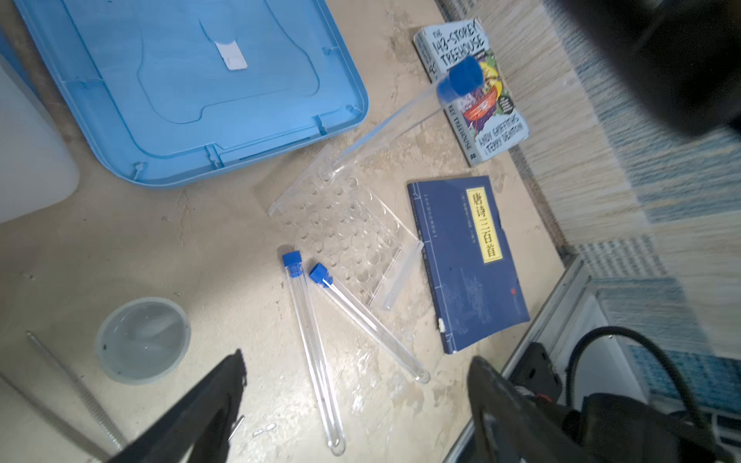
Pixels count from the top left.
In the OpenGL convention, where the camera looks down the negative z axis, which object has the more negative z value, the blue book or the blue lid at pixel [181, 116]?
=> the blue book
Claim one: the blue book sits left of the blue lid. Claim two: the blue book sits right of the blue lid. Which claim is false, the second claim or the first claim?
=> the first claim
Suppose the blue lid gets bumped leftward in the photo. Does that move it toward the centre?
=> no
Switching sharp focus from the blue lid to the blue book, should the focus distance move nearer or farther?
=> farther
